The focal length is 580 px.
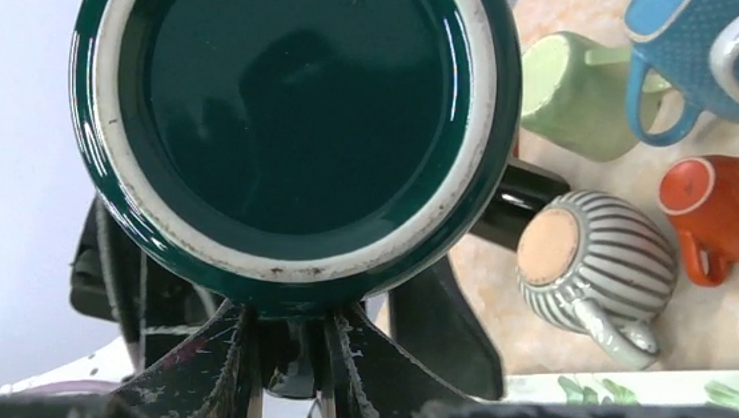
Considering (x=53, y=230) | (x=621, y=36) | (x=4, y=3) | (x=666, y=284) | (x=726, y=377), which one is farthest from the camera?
(x=53, y=230)

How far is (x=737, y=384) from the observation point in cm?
34.5

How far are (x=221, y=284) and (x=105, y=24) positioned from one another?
0.159 ft

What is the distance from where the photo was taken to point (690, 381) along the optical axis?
37.0 centimetres

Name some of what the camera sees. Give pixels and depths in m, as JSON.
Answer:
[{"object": "orange mug", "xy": [734, 208], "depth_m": 0.353}, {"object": "dark green mug", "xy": [294, 83], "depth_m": 0.098}, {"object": "striped mug", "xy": [587, 269], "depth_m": 0.391}]

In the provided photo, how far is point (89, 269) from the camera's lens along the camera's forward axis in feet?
0.931

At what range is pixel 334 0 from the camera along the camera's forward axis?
0.324 ft

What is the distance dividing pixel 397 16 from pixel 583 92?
0.394 m

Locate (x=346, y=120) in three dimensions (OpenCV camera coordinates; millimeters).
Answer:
(-4, -15, 100)

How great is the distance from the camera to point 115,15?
91 millimetres

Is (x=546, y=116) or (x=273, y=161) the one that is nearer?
(x=273, y=161)

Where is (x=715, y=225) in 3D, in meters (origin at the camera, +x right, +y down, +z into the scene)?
(0.203, 0.010, 0.359)

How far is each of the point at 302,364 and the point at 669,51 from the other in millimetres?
340

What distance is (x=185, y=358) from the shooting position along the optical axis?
0.286 ft

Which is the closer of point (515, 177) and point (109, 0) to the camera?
point (109, 0)

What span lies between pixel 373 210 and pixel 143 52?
4.8 cm

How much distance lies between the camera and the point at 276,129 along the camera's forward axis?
0.098 metres

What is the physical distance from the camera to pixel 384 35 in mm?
100
